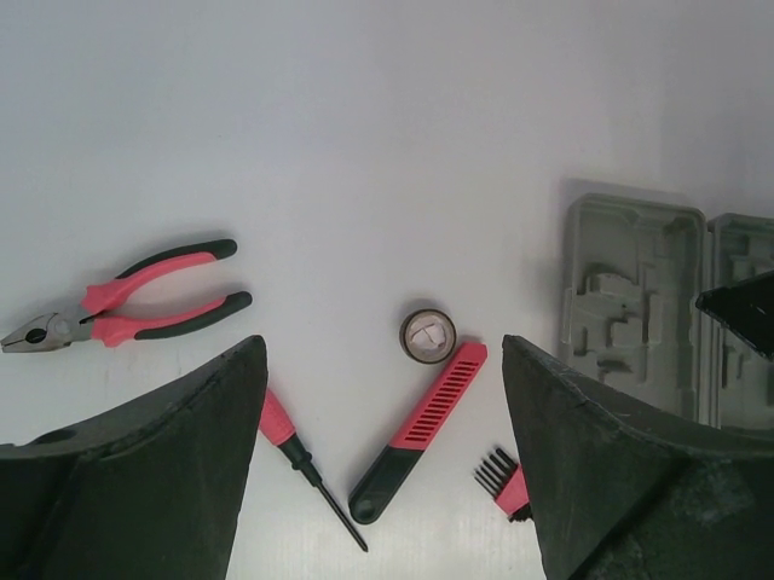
<question>Horizontally in the image, is the pliers at pixel column 87, row 320 on the left or the right of the thin red-handled screwdriver at pixel column 275, row 425?</question>
<answer>left</answer>
<question>Does a forward translation of 3 cm carry the gripper's fingertips past the point level with the thin red-handled screwdriver at pixel column 275, row 425?</question>
<answer>nope</answer>
<question>If only the case at pixel column 643, row 259 can move, must it move right to line up with the gripper?</question>
<answer>nope</answer>
<question>Toward the thin red-handled screwdriver at pixel column 275, row 425 in the image: is the case at pixel column 643, row 259 moved up or down?</question>
<answer>down</answer>
<question>Looking at this image, if the gripper moves 8 cm forward, will the fingertips travel beyond the case at pixel column 643, row 259?</question>
<answer>nope</answer>
